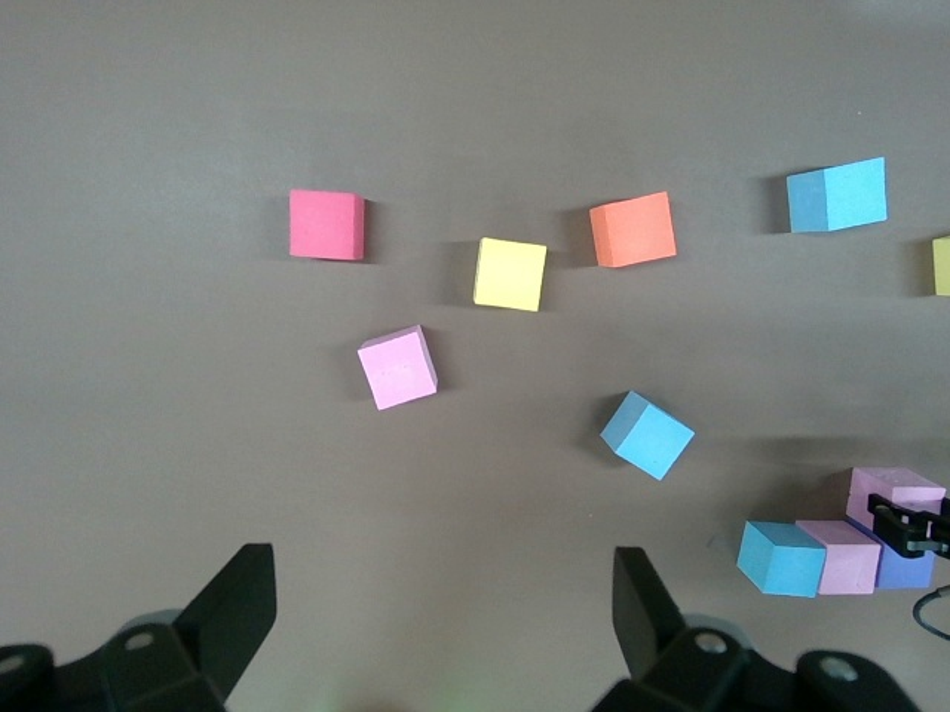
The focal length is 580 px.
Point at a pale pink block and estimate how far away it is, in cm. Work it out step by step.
Location: (849, 574)
Edge pixels: (838, 521), (838, 594)
Apparent size = 594 - 521 = 73 px
Actual size ≈ 8.1 cm
Distance = focal length · actual size / apparent size = 580 · 8.1 / 73 = 64.4 cm
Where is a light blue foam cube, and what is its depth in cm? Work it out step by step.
Location: (644, 436)
Edge pixels: (614, 415), (677, 457)
Apparent size = √((677 - 614)² + (457 - 415)²) = 76 px
Actual size ≈ 7.6 cm
Distance = focal length · actual size / apparent size = 580 · 7.6 / 76 = 58.0 cm
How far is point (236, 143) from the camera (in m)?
0.56
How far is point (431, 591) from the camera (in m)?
0.67
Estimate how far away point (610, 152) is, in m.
0.59
